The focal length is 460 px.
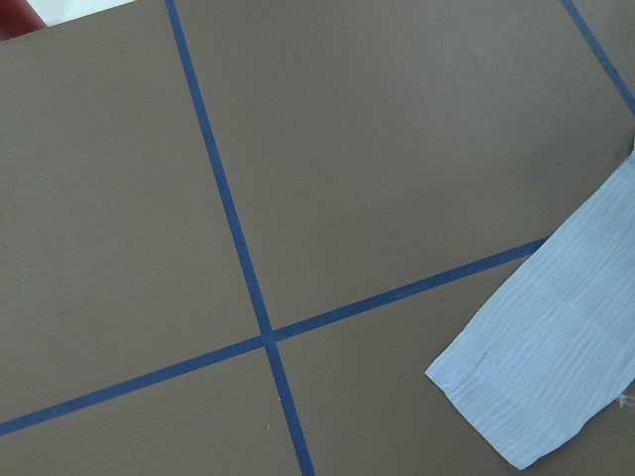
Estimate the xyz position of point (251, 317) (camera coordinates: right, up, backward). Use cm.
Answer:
(-5.8, -6.7, -40.1)

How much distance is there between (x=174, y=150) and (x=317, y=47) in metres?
0.18

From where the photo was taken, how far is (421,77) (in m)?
0.46

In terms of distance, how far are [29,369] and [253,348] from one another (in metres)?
0.19

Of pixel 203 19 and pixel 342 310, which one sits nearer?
pixel 342 310

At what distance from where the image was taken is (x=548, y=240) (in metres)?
0.41

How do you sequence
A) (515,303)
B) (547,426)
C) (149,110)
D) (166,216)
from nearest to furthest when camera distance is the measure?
(547,426), (515,303), (166,216), (149,110)

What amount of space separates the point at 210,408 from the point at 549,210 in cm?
34.3

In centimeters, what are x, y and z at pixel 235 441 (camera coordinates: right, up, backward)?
(-6.6, -16.2, -37.2)

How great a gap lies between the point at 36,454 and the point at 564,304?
17.90 inches

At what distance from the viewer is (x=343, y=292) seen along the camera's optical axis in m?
0.40

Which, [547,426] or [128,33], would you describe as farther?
[128,33]

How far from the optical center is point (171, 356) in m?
0.39

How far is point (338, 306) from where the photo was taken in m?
0.40

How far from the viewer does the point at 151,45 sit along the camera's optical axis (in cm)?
49.0

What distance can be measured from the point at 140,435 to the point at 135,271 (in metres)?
0.14

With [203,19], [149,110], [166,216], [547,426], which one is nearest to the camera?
[547,426]

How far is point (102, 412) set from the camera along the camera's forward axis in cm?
38.2

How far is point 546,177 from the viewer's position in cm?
42.8

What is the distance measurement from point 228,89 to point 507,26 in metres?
0.30

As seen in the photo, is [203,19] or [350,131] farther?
[203,19]

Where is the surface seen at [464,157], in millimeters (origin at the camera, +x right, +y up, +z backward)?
(139, 79, -437)

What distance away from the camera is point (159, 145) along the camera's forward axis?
1.489ft
